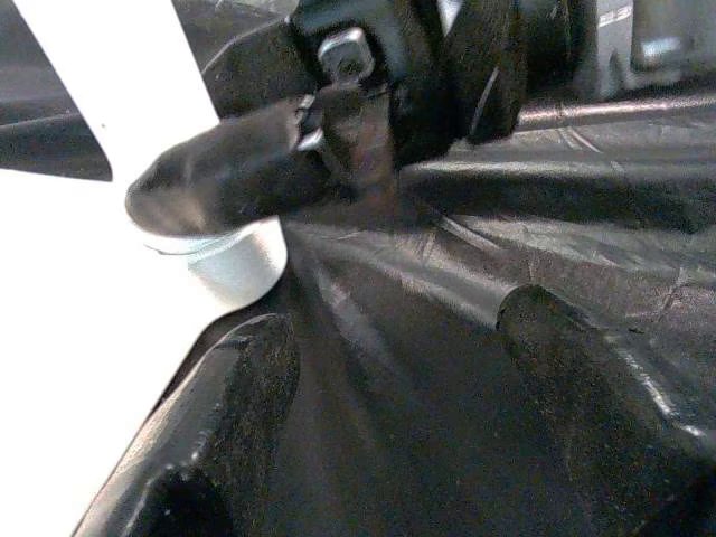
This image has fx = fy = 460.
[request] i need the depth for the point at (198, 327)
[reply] 15.2 cm
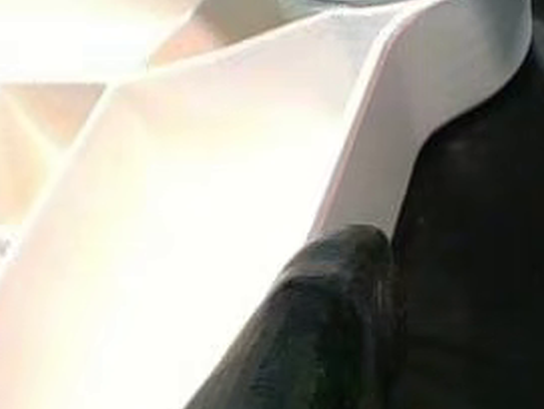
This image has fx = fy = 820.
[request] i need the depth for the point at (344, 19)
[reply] 14.7 cm
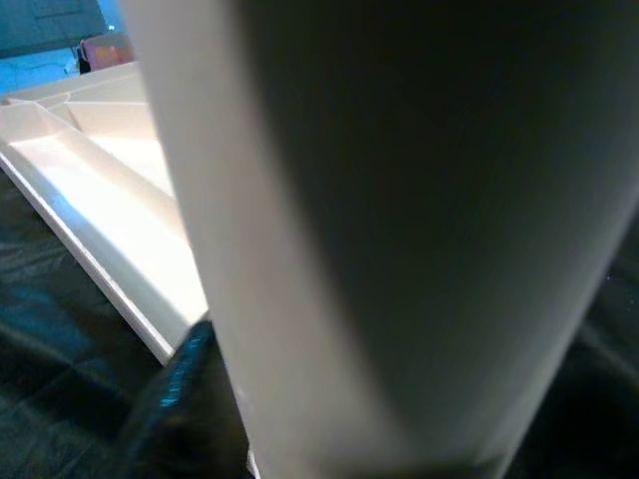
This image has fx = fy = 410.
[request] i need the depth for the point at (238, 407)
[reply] 6.4 cm
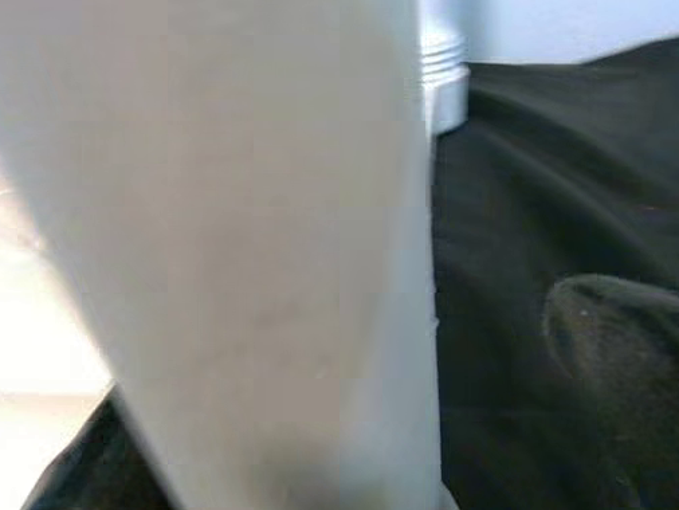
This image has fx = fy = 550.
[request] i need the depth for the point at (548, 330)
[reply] 9.8 cm
